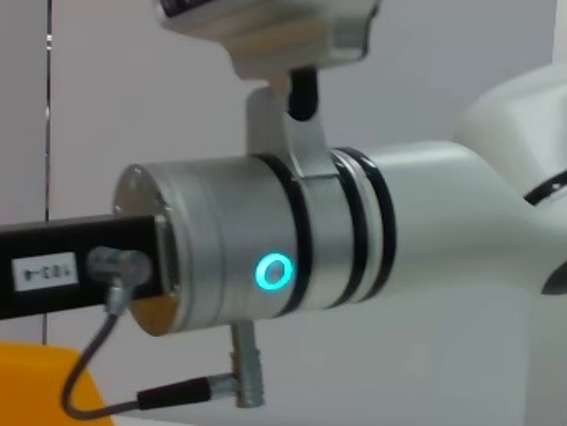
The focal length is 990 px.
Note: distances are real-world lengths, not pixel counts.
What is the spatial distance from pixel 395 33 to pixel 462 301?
21.0cm

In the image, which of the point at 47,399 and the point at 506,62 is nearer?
the point at 47,399

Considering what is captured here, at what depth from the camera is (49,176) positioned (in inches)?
32.82

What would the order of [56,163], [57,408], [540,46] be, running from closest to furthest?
[57,408]
[540,46]
[56,163]

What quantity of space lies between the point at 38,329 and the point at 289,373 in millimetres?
220

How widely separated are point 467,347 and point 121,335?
0.286 m

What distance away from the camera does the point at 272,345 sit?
2.602ft

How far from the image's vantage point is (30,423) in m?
0.465

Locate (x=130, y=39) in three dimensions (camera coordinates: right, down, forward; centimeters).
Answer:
(-12.2, -13.8, 81.2)

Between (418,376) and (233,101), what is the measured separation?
0.858 feet

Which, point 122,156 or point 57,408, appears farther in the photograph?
point 122,156

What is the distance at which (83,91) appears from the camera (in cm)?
82.3

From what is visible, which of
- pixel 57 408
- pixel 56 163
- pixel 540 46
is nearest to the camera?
pixel 57 408

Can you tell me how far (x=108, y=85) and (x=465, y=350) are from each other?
1.169 feet

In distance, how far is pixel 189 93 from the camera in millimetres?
802

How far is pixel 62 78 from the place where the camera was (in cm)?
82.7

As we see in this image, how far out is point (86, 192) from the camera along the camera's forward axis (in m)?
0.827

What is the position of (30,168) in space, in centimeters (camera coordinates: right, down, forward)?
(-20.6, -3.6, 82.0)

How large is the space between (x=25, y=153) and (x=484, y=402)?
1.369 feet

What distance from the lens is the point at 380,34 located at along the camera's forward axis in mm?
764

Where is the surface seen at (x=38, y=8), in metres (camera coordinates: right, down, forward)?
(-0.195, -0.162, 0.816)

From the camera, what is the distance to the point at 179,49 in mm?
803
